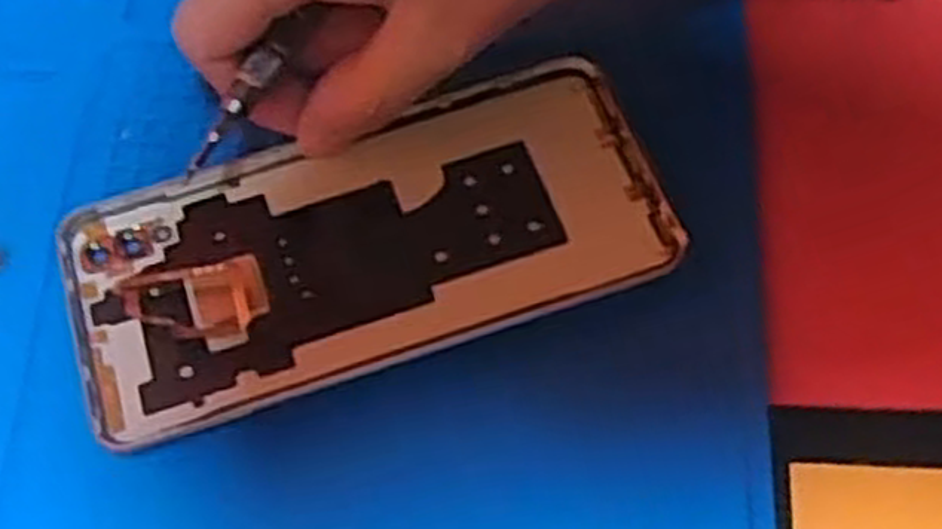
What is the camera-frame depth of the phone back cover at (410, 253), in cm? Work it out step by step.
Edges: (73, 341), (644, 153)
Actual size across the view ~ 15.8 cm
Apparent size = sqrt((644 - 73)**2 + (341 - 153)**2) = 601 px
Focal length ~ 1130 px
Distance from the camera = focal length * actual size / apparent size = 1130 * 15.8 / 601 = 29.7 cm
